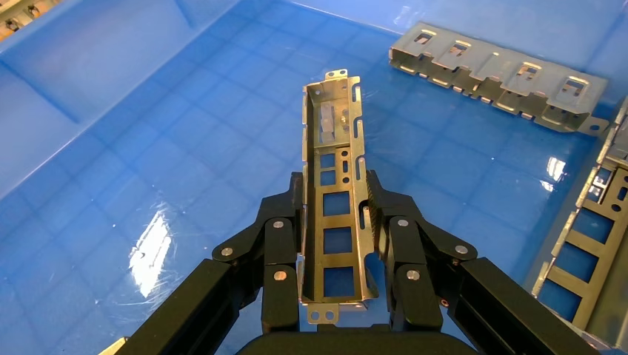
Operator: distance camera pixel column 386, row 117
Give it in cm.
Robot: About 20.8 cm
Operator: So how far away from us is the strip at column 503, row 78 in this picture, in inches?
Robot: About 7.3 in
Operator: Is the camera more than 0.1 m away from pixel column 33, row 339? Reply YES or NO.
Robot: YES
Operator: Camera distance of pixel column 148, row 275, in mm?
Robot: About 182 mm
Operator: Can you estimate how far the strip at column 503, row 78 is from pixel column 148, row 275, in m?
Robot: About 0.234 m
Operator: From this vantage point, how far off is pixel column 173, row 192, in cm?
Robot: About 20.8 cm
